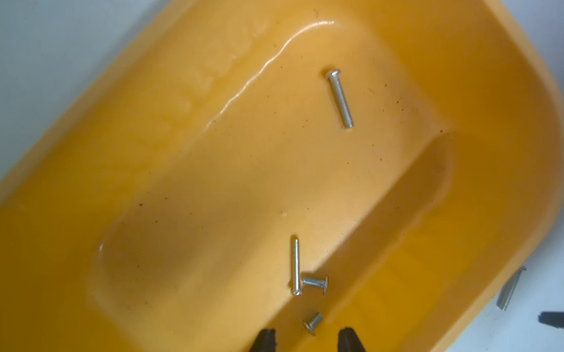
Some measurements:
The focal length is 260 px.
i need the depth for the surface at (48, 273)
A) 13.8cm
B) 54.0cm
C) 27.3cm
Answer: A) 13.8cm
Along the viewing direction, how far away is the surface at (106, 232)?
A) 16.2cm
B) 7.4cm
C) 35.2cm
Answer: A) 16.2cm
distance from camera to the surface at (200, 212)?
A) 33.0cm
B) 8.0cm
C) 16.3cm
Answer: C) 16.3cm
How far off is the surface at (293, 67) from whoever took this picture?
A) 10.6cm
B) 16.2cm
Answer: B) 16.2cm
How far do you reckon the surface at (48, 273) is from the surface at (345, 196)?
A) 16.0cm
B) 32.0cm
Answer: A) 16.0cm
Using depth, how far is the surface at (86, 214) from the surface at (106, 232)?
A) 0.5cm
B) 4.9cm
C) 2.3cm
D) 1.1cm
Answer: C) 2.3cm
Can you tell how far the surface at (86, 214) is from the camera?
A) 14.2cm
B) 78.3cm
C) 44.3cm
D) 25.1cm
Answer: A) 14.2cm
